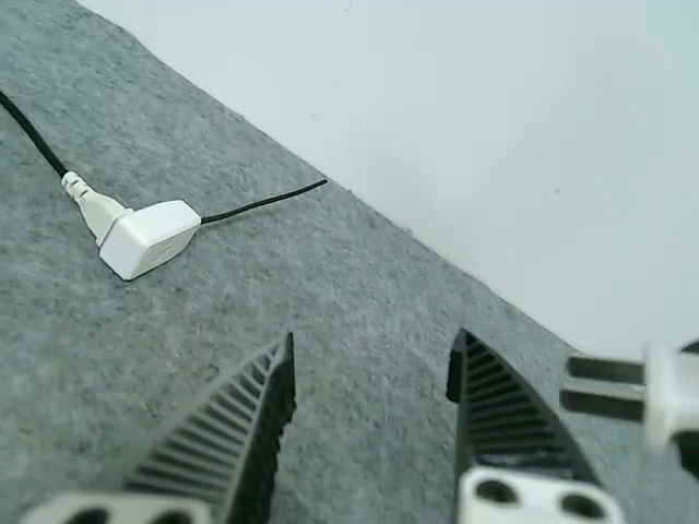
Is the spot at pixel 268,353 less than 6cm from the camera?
no
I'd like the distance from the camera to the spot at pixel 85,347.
approximately 18.6cm
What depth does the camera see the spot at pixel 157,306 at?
approximately 21.4cm
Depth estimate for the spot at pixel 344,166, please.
approximately 42.4cm
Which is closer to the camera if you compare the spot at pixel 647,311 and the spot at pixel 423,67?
the spot at pixel 423,67
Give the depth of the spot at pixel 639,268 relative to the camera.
approximately 42.5cm
